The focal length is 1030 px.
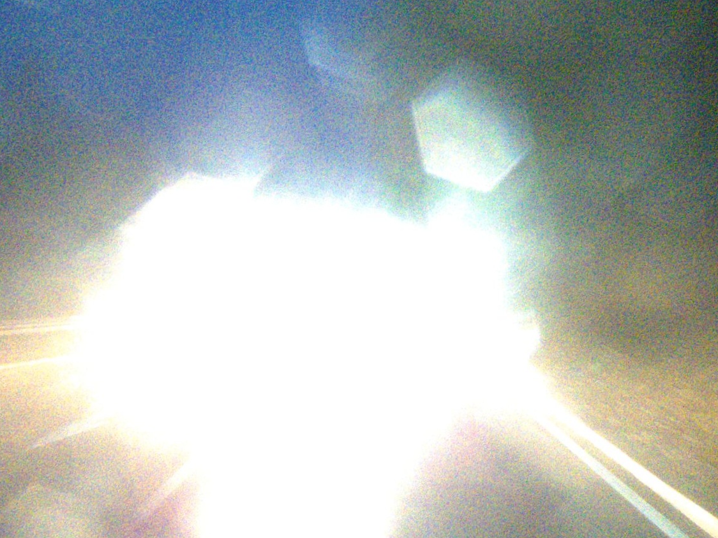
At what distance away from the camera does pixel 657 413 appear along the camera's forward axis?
11466mm

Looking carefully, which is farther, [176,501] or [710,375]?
[710,375]

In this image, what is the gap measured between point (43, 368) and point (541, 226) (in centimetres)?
2369

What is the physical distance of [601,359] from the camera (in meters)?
14.9

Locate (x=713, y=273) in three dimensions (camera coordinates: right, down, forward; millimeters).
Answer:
(5223, 63, 14896)

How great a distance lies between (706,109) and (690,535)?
13.8 meters

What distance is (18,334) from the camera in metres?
20.7

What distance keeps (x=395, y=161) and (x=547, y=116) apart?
15023mm

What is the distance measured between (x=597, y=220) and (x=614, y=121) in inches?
119

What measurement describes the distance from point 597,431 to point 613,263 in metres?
11.9

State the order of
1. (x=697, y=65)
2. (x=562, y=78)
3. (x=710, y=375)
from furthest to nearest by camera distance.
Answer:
(x=562, y=78), (x=697, y=65), (x=710, y=375)

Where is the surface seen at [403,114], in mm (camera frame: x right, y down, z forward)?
(2139, -7077, 49483)

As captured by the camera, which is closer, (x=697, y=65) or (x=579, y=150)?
(x=697, y=65)

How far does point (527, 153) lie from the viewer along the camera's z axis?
37.4 metres

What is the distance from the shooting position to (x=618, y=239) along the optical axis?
23.9m

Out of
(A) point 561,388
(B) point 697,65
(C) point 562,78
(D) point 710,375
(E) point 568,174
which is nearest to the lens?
(D) point 710,375

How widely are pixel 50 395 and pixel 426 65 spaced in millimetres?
31370

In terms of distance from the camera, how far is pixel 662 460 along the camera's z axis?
8.71 m

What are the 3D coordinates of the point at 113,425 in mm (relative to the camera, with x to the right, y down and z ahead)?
(-2751, 1674, 11735)

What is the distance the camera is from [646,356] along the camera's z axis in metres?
14.1

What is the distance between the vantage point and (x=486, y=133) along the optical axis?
4056 cm

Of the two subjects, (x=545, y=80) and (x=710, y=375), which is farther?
(x=545, y=80)

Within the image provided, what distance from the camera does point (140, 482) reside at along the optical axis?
7.70 m
